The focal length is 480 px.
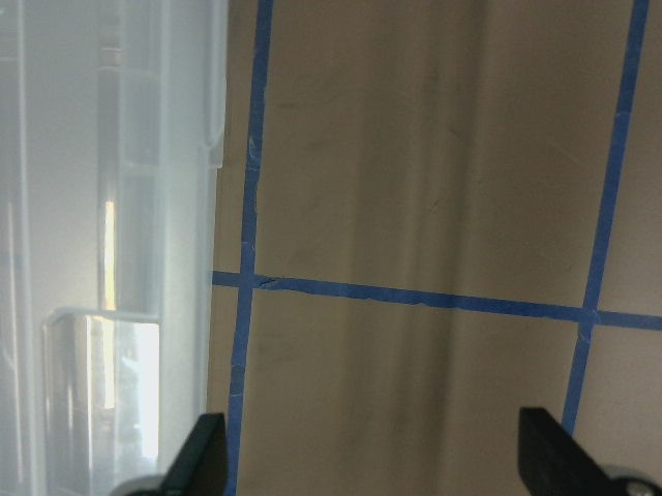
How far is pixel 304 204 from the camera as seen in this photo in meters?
0.327

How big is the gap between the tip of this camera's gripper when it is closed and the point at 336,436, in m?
0.206

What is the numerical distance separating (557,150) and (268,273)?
21.0cm

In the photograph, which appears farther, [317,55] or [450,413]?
[450,413]

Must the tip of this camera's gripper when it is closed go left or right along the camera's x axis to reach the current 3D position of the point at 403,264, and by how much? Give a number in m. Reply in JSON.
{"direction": "right", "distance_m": 0.037}

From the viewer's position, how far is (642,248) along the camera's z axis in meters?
0.324

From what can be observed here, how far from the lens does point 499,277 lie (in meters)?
0.329

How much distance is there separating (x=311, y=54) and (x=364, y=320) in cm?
18.2

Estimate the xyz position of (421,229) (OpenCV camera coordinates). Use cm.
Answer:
(6.0, -1.2, 32.6)

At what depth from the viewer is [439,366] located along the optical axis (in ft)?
1.114

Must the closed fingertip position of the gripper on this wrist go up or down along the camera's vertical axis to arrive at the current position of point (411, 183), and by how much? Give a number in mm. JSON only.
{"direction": "up", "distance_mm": 101}

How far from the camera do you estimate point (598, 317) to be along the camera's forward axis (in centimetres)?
33.1

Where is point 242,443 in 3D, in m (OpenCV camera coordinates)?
(-0.067, 0.144, 0.353)

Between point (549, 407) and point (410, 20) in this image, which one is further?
point (549, 407)

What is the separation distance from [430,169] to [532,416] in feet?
0.688

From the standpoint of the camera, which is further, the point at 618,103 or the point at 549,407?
the point at 549,407

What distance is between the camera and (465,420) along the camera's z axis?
0.345 metres

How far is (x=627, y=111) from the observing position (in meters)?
0.312

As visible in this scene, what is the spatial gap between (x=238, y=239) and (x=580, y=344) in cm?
24.9

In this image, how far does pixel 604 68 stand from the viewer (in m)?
0.308

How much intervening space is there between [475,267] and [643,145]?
13.5cm

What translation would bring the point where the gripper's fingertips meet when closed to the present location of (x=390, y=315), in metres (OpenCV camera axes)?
(0.028, -0.010, 0.175)

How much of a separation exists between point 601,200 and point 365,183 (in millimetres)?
157

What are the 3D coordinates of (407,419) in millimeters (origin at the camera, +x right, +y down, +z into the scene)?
(53, 123, 346)

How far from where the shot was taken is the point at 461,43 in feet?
1.013
